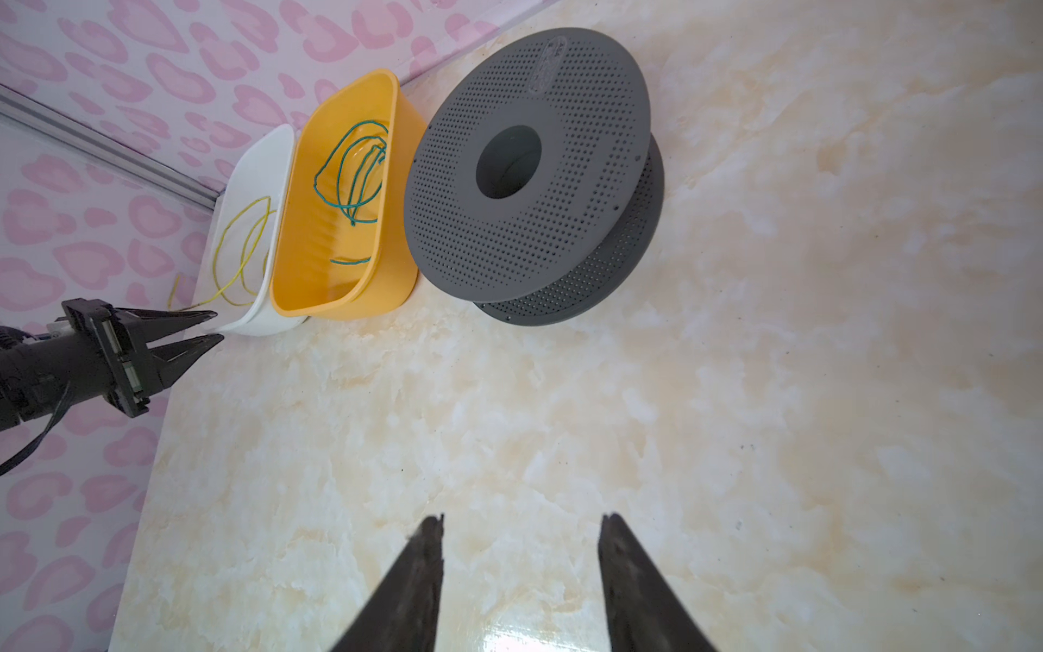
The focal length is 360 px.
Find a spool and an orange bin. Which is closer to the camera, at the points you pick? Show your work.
Spool: at (534, 188), depth ≈ 24.7 cm
Orange bin: at (316, 288), depth ≈ 42.2 cm
Depths: 24.7 < 42.2
Answer: spool
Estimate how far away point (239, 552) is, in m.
0.416
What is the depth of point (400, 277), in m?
0.347
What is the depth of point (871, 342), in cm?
19.9
